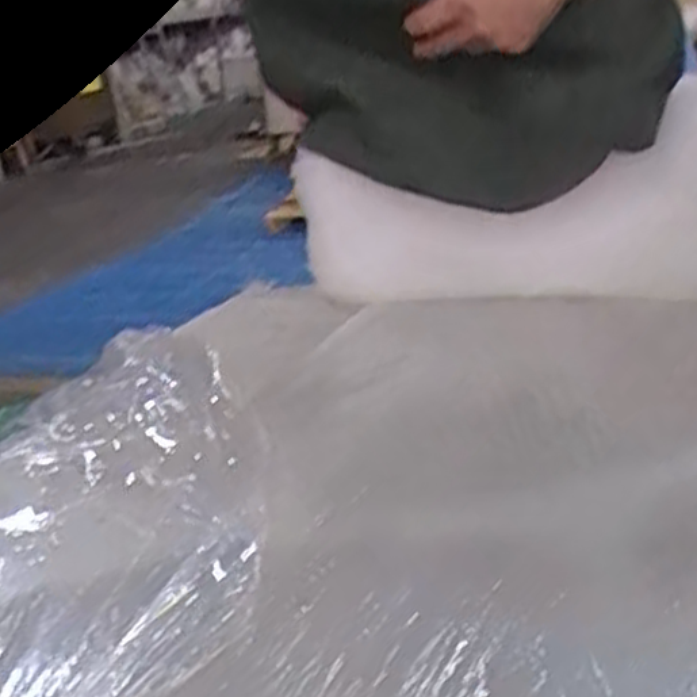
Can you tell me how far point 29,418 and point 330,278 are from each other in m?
0.38

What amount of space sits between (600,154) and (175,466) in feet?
1.68

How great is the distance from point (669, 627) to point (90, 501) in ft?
1.35

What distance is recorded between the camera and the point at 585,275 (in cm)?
105.3

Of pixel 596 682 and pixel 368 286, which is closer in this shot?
pixel 596 682

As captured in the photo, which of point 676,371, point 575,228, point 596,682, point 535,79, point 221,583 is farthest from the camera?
point 575,228

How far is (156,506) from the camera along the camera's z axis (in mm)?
699

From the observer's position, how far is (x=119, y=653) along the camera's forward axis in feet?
1.80

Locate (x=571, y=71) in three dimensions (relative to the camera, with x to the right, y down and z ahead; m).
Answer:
(0.202, -0.251, 0.913)

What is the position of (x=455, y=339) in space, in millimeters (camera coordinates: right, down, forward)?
(102, -9, 950)

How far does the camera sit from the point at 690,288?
91.5 cm

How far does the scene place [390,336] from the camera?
999 millimetres

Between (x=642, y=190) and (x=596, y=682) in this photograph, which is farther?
(x=642, y=190)

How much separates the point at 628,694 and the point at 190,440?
42.4 centimetres

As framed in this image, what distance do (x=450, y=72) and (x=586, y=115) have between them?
0.439ft

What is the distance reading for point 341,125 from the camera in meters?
1.03

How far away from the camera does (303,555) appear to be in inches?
24.52

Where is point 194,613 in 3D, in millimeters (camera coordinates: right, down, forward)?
(-89, 152, 566)

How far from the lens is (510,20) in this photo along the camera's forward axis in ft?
2.97

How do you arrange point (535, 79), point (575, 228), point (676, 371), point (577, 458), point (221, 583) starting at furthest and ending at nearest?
point (575, 228)
point (535, 79)
point (676, 371)
point (577, 458)
point (221, 583)

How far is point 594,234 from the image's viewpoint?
3.362 ft

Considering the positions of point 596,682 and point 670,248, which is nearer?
point 596,682

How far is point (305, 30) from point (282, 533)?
1.922ft
